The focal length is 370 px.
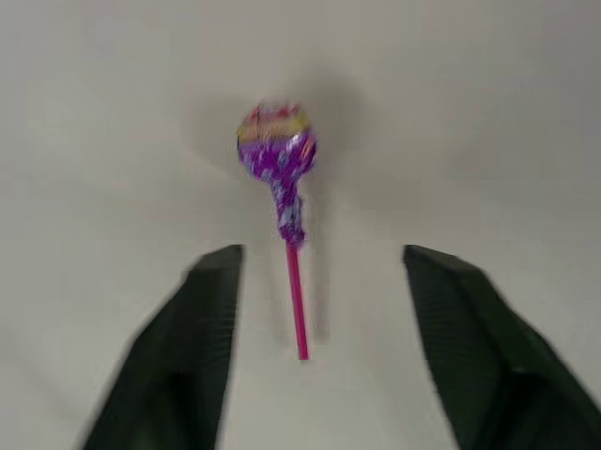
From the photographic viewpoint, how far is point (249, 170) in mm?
109

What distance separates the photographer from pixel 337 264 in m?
0.121

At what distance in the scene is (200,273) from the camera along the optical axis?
81 millimetres

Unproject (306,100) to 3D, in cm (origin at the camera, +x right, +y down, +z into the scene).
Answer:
(0.2, -3.9, 11.5)

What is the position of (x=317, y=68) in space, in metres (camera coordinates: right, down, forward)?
(0.005, -0.048, 0.112)

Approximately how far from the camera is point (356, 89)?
11.2 cm

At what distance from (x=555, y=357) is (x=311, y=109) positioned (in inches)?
3.49

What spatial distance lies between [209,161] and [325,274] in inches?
2.07

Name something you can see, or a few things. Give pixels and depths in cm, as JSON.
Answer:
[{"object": "purple lollipop", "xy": [276, 155], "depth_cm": 10.6}]

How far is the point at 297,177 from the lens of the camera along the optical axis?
0.110 m

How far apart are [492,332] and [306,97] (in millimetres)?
83

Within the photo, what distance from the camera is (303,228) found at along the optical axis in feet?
0.399

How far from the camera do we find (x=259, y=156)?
0.350ft

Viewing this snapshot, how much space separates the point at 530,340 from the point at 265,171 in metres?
0.076

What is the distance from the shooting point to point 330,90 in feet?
0.371
